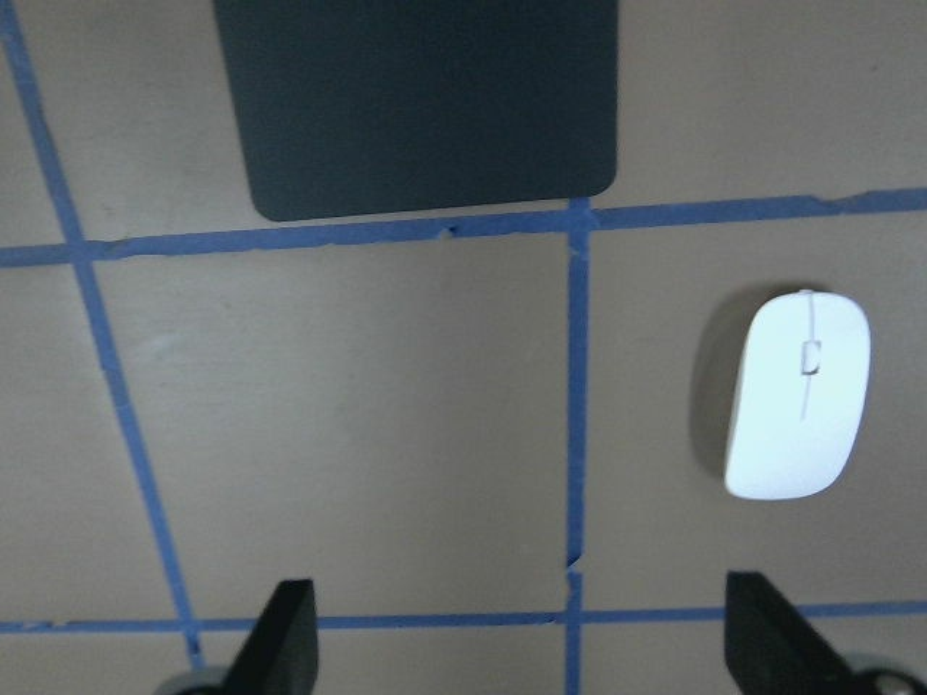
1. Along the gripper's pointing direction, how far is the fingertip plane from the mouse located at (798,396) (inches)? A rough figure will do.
6
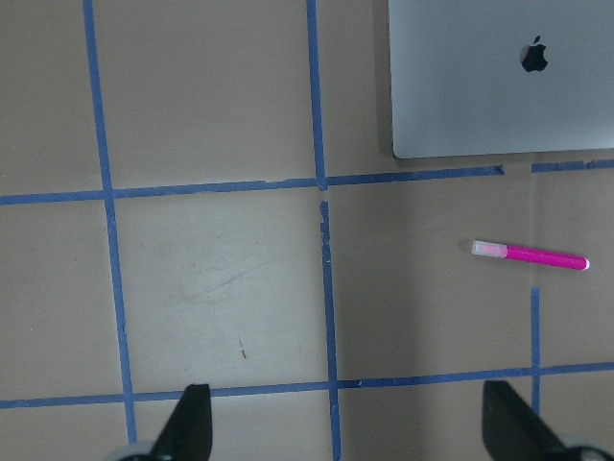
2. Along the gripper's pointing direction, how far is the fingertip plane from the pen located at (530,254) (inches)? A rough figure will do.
13
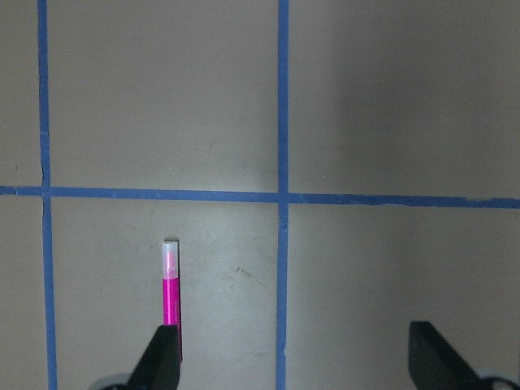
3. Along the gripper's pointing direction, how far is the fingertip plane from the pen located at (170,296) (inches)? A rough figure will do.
8
